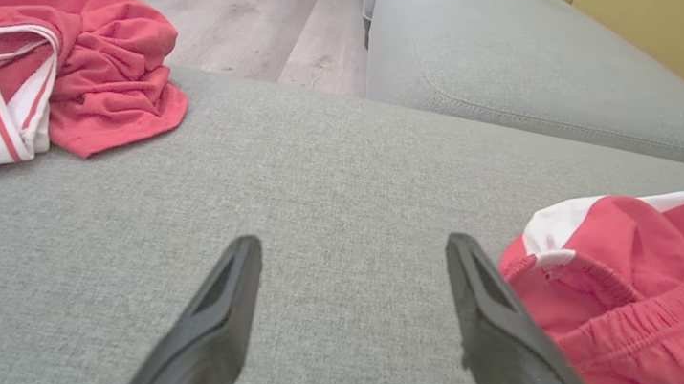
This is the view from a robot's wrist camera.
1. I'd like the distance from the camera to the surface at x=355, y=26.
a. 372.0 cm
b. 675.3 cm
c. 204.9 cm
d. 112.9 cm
c
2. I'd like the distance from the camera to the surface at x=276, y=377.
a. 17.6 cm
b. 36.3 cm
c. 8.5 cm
a
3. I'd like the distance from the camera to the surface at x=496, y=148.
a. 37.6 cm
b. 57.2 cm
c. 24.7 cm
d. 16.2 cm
a
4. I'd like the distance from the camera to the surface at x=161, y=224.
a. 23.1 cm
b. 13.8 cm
a
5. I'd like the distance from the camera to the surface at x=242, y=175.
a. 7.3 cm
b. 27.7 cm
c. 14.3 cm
b
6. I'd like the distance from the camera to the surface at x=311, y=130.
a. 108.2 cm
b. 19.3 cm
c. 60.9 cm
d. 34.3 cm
d
